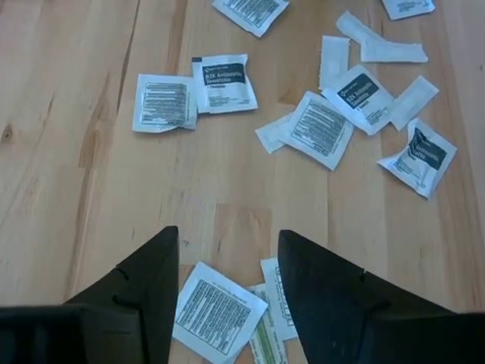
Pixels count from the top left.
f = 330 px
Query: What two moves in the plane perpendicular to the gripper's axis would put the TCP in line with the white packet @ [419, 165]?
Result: right: 166 mm, down: 20 mm
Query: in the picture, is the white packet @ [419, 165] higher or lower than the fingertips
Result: higher
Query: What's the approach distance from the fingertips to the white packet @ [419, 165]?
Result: 160 mm
